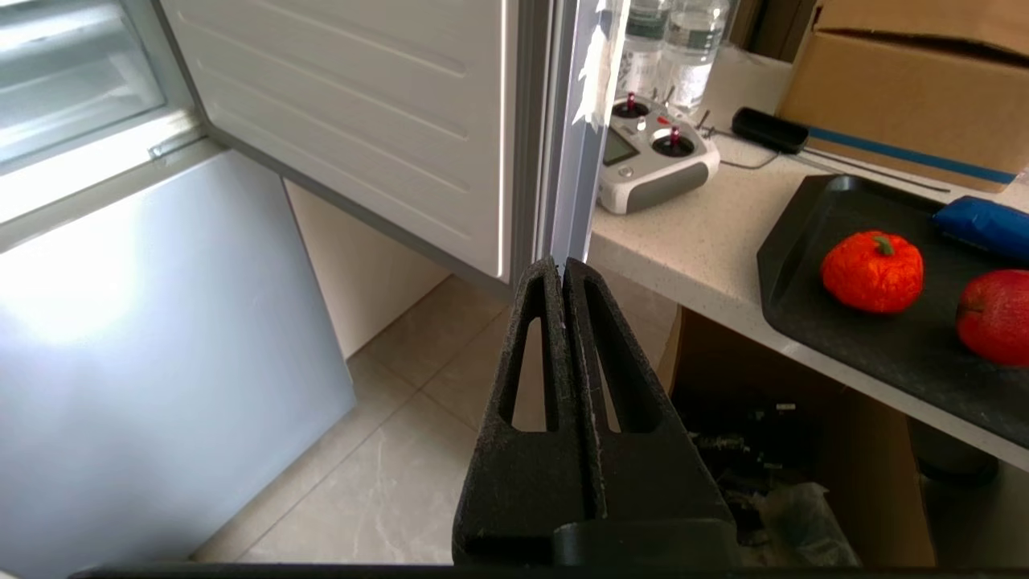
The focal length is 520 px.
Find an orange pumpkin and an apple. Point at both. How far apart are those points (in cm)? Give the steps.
Orange pumpkin: at (873, 276), depth ≈ 44.7 cm
Apple: at (994, 298), depth ≈ 41.5 cm
Difference across the image ≈ 8.0 cm
Depth difference = 44.7 - 41.5 = 3.2 cm
Total distance = √(difference across the image² + depth difference²) = √(8.0² + 3.2²) = 8.6 cm
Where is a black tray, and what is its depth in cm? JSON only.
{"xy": [905, 348], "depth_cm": 44.9}
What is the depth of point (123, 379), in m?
0.769
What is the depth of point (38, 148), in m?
0.628
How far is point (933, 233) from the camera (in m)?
0.564
